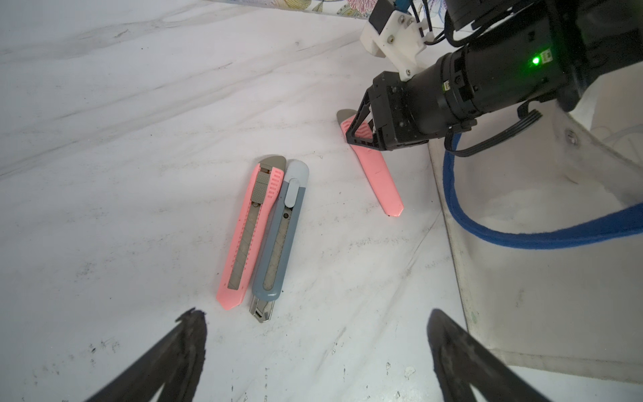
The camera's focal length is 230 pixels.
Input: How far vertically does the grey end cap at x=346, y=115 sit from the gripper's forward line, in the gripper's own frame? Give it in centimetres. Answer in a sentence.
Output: Aligning the fingers with the grey end cap at x=346, y=115, as seen in the wrist camera, takes a vertical move of 3.7 centimetres up.
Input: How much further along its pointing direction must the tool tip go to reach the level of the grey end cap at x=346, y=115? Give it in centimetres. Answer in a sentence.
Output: The along-axis distance from the fingertips to the grey end cap at x=346, y=115 works out to 28.8 centimetres.
